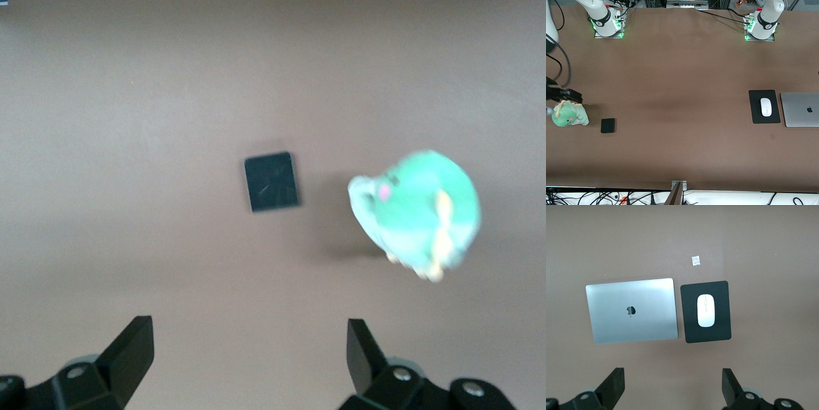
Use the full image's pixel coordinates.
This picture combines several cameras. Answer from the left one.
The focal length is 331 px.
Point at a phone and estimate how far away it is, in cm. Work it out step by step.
Position in the image: (273, 181)
Edges: (267, 153), (277, 210)
Size in pixels = √((277 - 267)² + (210 - 153)²) = 58 px
Real size ≈ 8.6 cm
Distance from the camera = focal length × real size / size in pixels = 331 × 8.6 / 58 = 49.1 cm
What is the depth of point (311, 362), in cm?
54.5
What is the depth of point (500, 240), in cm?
49.4
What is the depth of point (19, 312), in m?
0.57
